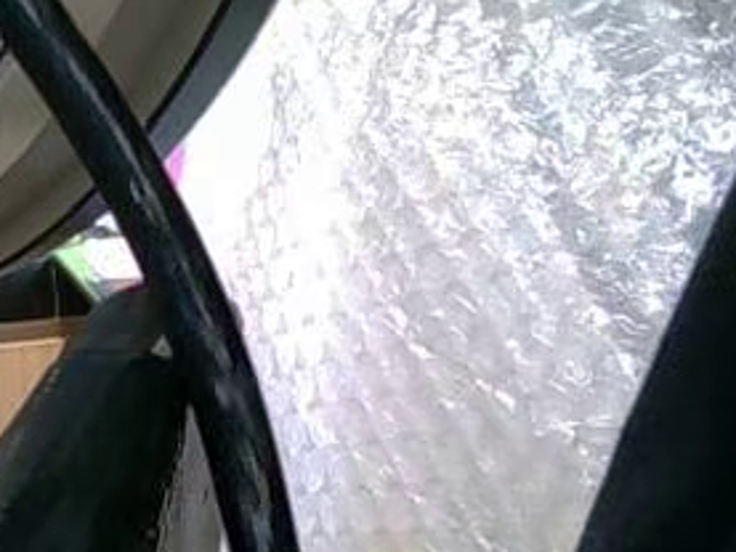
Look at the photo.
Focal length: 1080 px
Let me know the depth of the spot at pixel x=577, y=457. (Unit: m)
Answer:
0.15 m
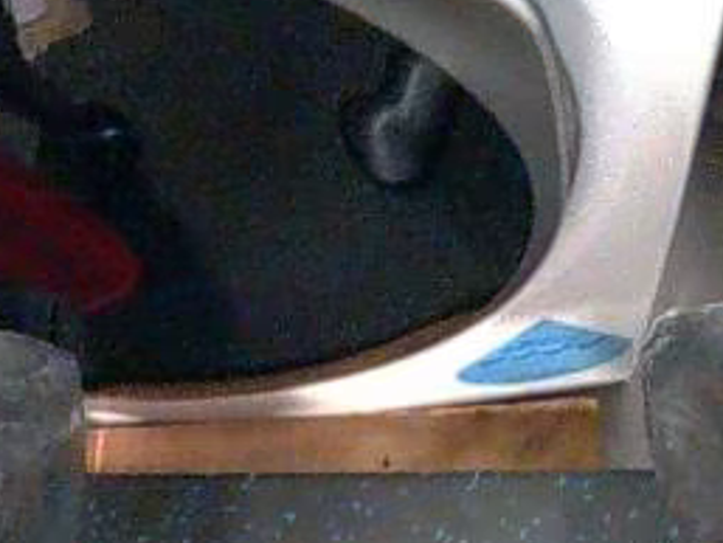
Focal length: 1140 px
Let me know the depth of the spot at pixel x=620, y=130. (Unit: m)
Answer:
0.39 m
